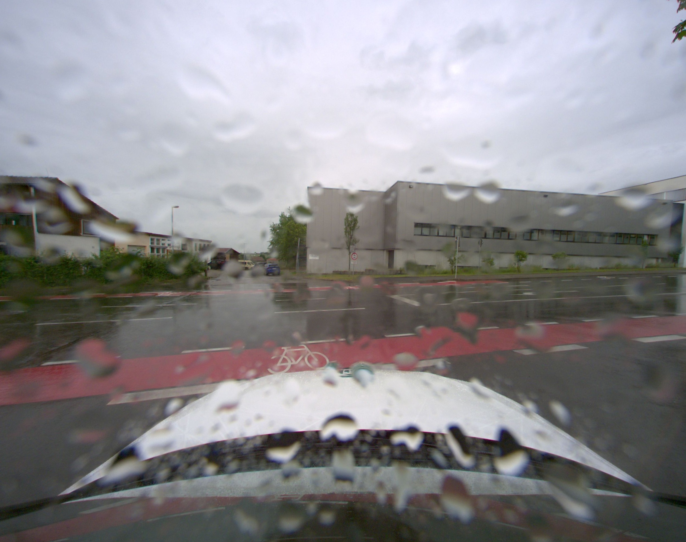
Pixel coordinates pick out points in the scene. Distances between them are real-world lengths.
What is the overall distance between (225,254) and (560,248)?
57.2m

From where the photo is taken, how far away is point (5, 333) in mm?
14860

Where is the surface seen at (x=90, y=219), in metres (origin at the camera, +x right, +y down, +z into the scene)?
(-24.65, -4.91, 25.91)

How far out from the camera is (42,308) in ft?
50.3

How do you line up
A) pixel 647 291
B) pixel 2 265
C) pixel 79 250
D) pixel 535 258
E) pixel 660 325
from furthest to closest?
pixel 535 258 > pixel 79 250 > pixel 2 265 > pixel 647 291 > pixel 660 325

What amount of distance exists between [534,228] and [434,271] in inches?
630

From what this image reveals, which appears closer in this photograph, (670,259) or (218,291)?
(218,291)

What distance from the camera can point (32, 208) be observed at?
830 inches

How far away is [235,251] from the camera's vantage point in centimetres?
6116

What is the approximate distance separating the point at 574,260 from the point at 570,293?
87.4 feet

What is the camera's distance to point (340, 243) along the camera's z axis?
33.7 m

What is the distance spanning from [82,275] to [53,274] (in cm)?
122

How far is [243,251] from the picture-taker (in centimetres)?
5820

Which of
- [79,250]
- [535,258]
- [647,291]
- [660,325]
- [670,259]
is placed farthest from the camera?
[670,259]

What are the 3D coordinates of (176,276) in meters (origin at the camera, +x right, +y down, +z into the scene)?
(-13.94, 0.40, 22.11)

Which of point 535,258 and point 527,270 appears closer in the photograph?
point 527,270

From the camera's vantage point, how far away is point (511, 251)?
102ft

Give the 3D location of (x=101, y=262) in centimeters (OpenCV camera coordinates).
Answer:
(-1572, -54, 1731)

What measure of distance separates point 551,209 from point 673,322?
1201 inches

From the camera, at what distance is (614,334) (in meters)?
5.90

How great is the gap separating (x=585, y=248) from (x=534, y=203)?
9.06m

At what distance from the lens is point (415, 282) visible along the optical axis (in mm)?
19244
